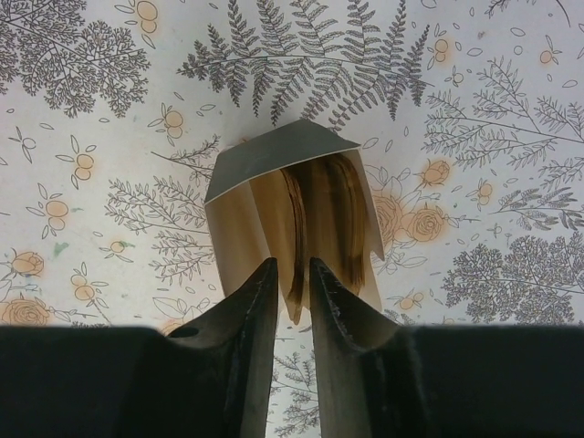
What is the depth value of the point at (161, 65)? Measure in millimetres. Its depth is about 210 millimetres.
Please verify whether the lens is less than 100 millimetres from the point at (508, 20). No.
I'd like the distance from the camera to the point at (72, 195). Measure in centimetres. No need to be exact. 22 centimetres, roughly.
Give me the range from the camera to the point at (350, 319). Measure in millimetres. 83 millimetres from the camera.
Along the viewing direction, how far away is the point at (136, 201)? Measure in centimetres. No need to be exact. The camera is 23 centimetres from the point at (136, 201).
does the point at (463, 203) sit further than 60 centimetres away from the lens No.
